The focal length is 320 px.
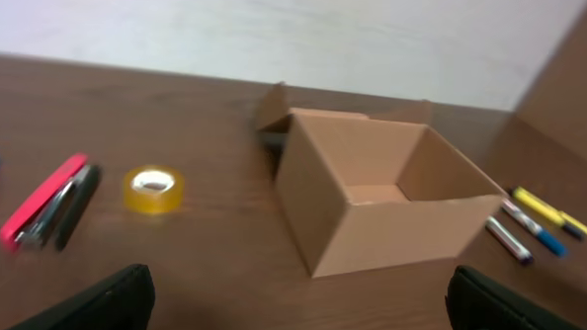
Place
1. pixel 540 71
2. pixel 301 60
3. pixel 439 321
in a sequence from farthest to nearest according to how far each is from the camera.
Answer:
pixel 540 71, pixel 301 60, pixel 439 321

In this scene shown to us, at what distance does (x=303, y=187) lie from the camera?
1.026 ft

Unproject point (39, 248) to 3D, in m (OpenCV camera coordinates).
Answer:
(-0.201, 0.066, 0.252)

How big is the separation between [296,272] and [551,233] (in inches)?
16.50

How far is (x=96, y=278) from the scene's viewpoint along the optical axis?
24.5cm

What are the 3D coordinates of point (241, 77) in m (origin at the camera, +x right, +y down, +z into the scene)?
(-0.100, -0.169, 0.625)

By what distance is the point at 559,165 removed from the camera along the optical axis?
707 millimetres

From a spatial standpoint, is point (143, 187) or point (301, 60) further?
point (301, 60)

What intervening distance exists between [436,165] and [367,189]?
0.09m

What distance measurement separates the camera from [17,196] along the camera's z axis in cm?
28.5

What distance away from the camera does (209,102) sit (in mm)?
523

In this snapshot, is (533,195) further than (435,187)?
Yes

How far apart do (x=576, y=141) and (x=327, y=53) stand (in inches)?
26.99

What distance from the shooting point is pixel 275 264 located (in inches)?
11.74

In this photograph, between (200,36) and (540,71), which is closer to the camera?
(200,36)

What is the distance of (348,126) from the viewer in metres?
0.37

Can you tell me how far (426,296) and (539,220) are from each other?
0.31 meters

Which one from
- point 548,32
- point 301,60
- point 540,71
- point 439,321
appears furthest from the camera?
point 540,71

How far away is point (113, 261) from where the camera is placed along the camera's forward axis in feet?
0.85

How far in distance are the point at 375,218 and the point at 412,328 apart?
0.11 m

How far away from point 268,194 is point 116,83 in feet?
1.03

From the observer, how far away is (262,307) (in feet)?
0.85

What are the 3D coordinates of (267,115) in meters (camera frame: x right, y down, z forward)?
(-0.032, -0.061, 0.393)
